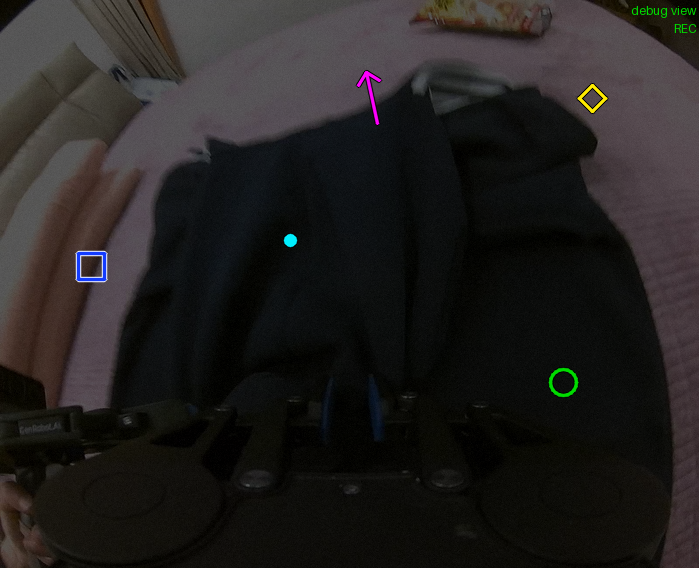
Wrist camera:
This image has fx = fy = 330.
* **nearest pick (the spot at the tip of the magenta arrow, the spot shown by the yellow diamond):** the spot shown by the yellow diamond
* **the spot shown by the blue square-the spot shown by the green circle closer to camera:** the spot shown by the green circle
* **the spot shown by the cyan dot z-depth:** 235 mm
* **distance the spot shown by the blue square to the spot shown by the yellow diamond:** 884 mm
